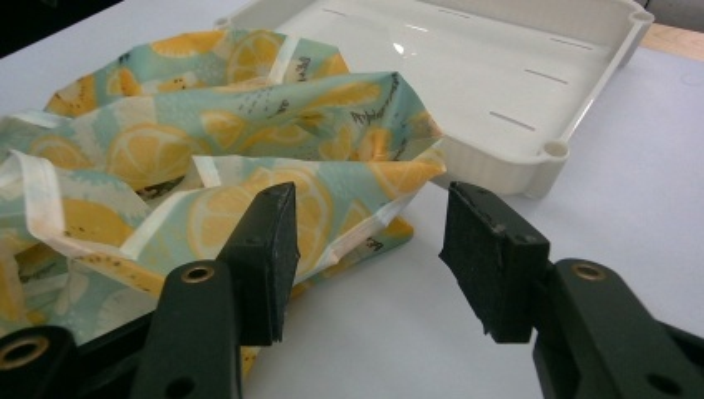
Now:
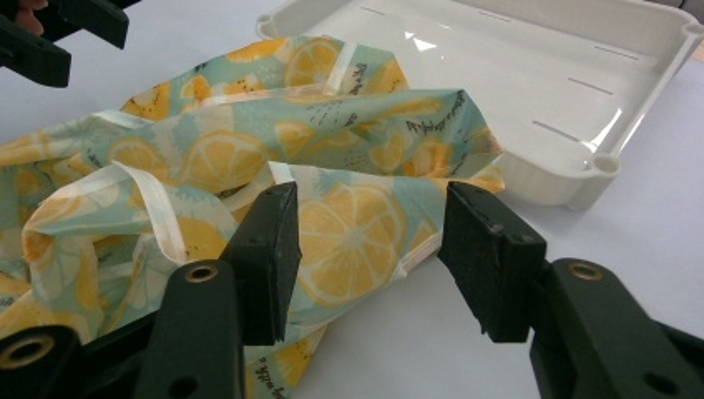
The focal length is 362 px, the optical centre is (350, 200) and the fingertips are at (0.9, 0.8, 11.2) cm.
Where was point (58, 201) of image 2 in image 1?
out of view
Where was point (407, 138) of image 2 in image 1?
[354, 130]
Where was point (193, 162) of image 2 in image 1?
[117, 158]
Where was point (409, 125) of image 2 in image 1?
[354, 116]
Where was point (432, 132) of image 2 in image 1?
[375, 120]
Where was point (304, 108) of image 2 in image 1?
[232, 97]
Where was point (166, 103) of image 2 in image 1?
[94, 100]
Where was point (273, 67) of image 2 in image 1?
[213, 64]
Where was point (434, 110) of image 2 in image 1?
[373, 97]
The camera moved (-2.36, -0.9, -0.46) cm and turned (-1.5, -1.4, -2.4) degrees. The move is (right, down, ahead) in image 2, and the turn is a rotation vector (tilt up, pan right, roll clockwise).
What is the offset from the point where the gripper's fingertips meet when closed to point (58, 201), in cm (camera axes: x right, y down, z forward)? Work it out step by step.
In image 1: out of view, so can't triangulate
Depth ≈ 11.3 cm
Right of the camera = (x - centre x) × depth / focal length = (58 - 350) × 11.3 / 362 = -9.1 cm
Down from the camera = (y - centre y) × depth / focal length = (201 - 200) × 11.3 / 362 = 0.0 cm
From the fingertips = (right, down, depth) - fingertips = (-9.1, 0.0, 11.3) - (0.9, 0.8, 11.2) = (-10.0, -0.8, 0.1) cm
Would closing now pinch that exact spot? no
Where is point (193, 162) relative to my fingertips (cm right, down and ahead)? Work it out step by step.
In image 1: (117, 158)
Lens distortion: small
With the camera's turn undone = (117, 158) rotated by (1.5, 1.4, 2.4) degrees = (131, 140)
Parallax in x = 131 - 193 = -62 px
Pixels from centre = 131 - 350 = -219 px
Depth = (focal length × move right - pixels from centre × move ahead) / parallax = (362 × (-2.36) - (-219) × (-0.46)) / (-62) = (-854.32 - 100.74) / (-62) = -955.06 / (-62) = 15.4 cm
Right of the camera = (x - centre x) × depth / focal length = (193 - 350) × 15.4 / 362 = -6.7 cm
Down from the camera = (y - centre y) × depth / focal length = (162 - 200) × 15.4 / 362 = -1.6 cm
From the fingertips = (right, down, depth) - fingertips = (-6.7, -1.6, 15.4) - (0.9, 0.8, 11.2) = (-7.6, -2.4, 4.2) cm
Would closing now pinch that exact spot? no
